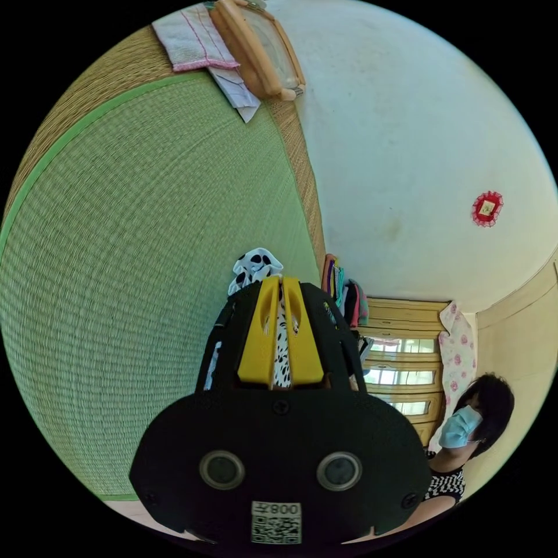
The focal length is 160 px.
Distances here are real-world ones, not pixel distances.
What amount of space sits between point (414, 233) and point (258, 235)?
1.573 m

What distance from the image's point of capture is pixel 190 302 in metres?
0.262

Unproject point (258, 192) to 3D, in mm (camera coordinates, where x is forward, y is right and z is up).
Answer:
(434, -62, 267)

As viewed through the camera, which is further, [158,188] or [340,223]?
[340,223]

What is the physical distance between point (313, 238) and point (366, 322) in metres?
1.697

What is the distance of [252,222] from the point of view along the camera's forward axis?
424 millimetres

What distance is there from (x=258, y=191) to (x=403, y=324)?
10.190 feet

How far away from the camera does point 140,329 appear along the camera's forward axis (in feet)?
0.566

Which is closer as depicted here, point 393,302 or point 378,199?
point 378,199

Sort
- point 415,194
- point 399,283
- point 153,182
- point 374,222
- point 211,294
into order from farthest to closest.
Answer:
point 399,283, point 374,222, point 415,194, point 211,294, point 153,182

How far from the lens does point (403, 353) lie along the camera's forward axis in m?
2.188

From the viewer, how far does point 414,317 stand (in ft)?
7.609

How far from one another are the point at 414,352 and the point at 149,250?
3.405 m

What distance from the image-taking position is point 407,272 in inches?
70.72

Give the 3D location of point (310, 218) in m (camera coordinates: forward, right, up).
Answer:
(1.035, 0.206, 0.440)

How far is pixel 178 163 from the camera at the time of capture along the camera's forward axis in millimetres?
188

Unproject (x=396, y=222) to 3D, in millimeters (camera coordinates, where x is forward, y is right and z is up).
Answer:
(1187, 1039, 545)

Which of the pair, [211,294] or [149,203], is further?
[211,294]

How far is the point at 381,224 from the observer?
1.273 metres

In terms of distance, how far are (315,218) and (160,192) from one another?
3.784ft

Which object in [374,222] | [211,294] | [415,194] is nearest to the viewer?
[211,294]

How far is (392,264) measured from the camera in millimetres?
1759

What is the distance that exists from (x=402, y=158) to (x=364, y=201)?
0.473 metres
